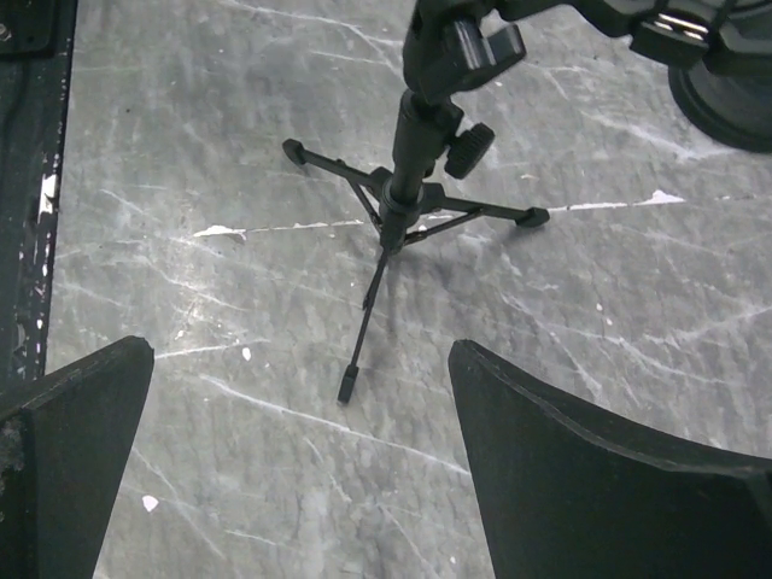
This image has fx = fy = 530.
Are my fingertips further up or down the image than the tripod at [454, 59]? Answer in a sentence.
The fingertips are further down in the image.
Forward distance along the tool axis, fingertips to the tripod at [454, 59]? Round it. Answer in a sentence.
Measured along the approach axis, the fingertips are short of the tripod at [454, 59] by 2 in.
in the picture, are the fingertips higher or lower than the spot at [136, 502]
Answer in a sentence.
In the picture, the fingertips appear higher than the spot at [136, 502].
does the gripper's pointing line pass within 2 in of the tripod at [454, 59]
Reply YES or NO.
NO
